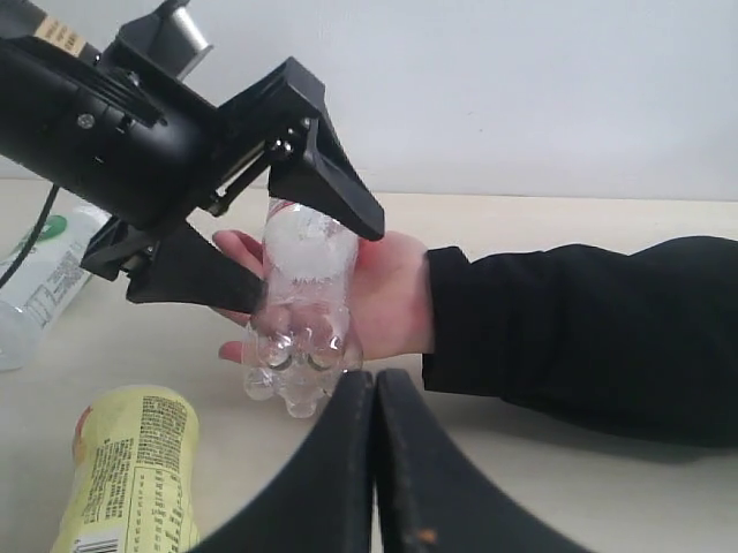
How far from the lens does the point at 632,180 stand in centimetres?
66.9

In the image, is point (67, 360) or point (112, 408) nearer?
point (112, 408)

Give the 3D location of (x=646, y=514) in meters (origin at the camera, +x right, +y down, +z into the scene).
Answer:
(0.157, 0.146, 0.323)

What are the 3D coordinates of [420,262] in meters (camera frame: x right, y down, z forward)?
(0.031, 0.004, 0.328)

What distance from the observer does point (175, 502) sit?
0.860 feet

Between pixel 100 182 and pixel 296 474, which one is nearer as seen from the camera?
pixel 296 474

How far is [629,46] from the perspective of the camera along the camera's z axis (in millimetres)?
588

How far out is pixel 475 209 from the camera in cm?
66.0

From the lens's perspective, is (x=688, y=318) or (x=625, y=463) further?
(x=625, y=463)

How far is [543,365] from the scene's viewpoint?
0.313 metres

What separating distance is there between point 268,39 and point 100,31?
0.608ft

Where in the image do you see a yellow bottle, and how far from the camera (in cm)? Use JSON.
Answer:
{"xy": [121, 472], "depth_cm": 26.6}

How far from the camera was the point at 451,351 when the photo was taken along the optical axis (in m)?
0.316

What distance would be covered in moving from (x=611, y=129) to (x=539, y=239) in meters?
0.159

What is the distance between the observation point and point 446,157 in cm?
67.2

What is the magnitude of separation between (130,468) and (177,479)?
22mm

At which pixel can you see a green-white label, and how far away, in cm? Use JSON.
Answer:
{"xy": [40, 277], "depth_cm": 42.7}

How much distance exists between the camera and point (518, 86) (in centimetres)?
62.0
